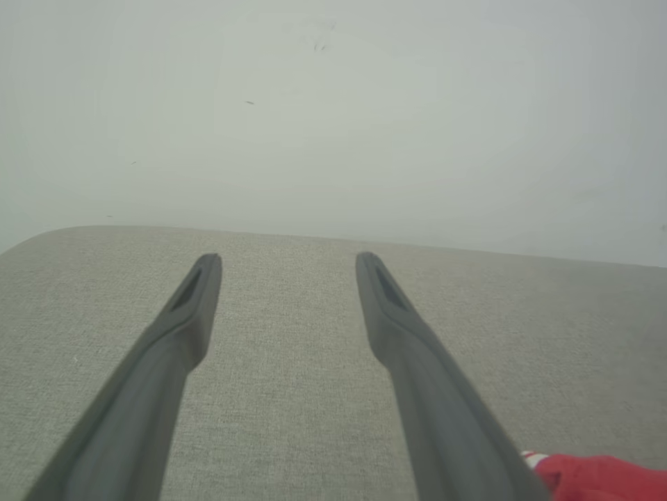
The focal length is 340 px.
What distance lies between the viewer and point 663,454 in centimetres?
24.9

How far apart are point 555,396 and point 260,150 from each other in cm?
52.1

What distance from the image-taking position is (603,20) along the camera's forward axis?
0.532 m

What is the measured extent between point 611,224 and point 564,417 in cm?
60.9

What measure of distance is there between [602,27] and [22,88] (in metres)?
0.956

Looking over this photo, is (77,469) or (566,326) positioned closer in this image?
(77,469)

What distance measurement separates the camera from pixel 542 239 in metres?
0.716

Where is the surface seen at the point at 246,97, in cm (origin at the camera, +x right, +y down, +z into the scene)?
(-14.3, -25.5, 54.4)

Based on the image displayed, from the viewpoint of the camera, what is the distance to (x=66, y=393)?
220 millimetres

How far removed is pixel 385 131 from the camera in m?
0.588

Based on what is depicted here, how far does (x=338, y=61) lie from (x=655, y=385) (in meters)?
0.541

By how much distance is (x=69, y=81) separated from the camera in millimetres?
510

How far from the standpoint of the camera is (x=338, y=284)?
1.252 feet

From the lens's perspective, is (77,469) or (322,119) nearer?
(77,469)

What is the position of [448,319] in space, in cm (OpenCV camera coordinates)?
(11.2, 6.7, 34.8)

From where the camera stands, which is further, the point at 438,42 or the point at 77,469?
the point at 438,42

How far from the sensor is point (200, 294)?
0.266 ft

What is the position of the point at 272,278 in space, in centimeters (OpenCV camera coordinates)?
(-6.9, 3.1, 37.7)

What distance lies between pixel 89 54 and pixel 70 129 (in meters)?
0.137

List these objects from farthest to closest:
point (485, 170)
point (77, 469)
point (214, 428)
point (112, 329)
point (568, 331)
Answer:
point (485, 170) > point (568, 331) > point (112, 329) > point (214, 428) > point (77, 469)

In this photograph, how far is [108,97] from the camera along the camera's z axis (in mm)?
528

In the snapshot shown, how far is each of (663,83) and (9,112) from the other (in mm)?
1134

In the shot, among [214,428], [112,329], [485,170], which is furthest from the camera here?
[485,170]
